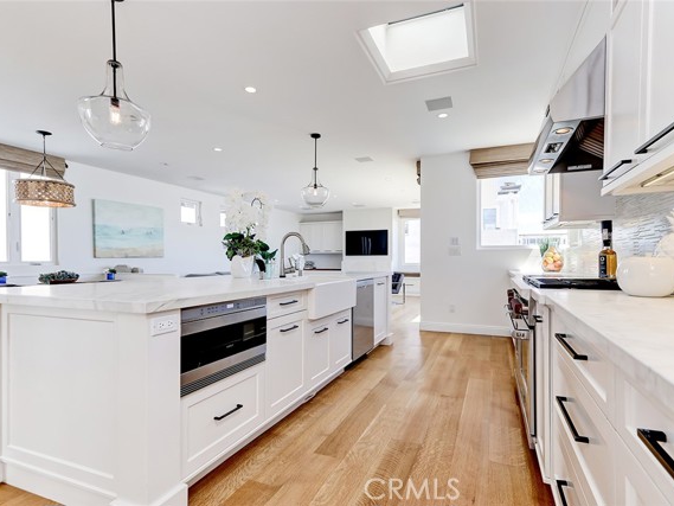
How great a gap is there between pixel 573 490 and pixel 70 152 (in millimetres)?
6132

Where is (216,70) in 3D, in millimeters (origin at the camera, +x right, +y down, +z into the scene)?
(-933, -1417, 2652)

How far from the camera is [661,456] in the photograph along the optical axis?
47 cm

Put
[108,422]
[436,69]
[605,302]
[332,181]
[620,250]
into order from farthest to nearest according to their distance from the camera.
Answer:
[332,181] > [436,69] > [620,250] > [108,422] > [605,302]

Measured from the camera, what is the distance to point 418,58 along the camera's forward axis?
103 inches

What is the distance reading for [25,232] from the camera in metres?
4.86

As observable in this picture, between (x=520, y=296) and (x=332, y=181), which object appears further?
(x=332, y=181)

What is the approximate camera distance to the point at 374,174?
19.2 feet

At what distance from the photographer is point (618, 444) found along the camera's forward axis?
677 millimetres

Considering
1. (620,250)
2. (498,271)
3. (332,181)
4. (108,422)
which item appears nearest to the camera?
(108,422)

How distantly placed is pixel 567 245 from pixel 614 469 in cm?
357

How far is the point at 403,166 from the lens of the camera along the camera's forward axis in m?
5.33

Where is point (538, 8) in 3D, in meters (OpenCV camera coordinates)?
(1.17, -1.41, 1.90)

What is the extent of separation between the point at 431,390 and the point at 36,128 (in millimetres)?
4965

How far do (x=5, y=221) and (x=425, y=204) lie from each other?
5.73m

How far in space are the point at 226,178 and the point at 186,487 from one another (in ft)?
18.4

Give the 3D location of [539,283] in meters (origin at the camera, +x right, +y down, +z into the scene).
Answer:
(1.09, 0.17, 1.78)

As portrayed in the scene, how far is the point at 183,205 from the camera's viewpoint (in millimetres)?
7110

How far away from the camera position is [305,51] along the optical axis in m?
2.36

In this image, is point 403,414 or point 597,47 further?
point 403,414

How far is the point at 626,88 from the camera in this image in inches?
48.2

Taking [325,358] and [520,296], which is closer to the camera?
[520,296]

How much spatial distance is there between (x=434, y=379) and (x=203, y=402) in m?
2.04
